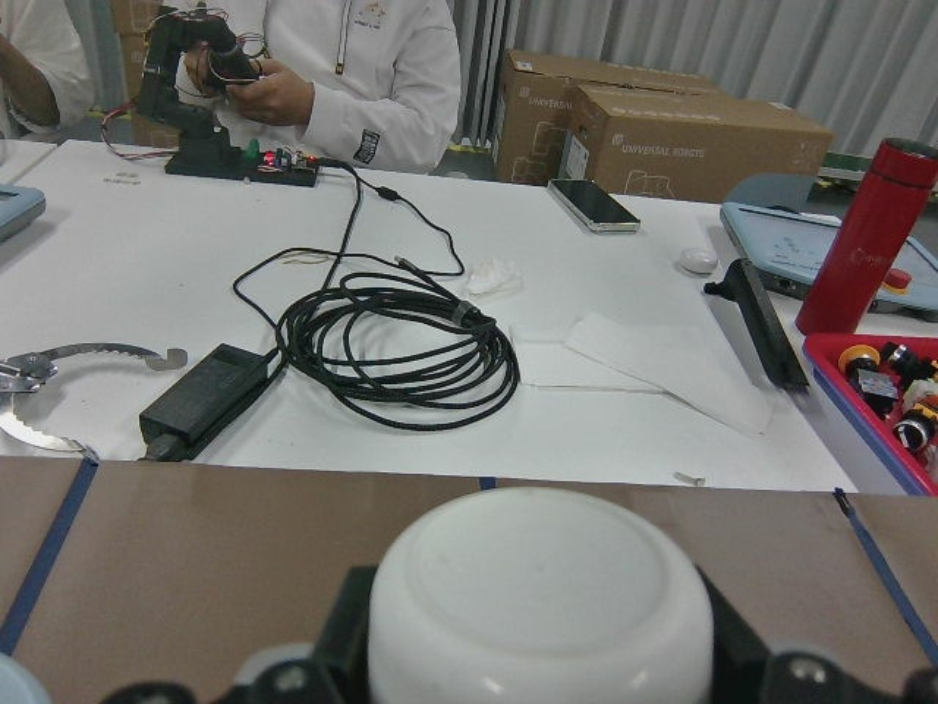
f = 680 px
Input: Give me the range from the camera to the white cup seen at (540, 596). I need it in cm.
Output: 11.3
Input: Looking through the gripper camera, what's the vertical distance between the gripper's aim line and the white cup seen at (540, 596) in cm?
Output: 2.2 up
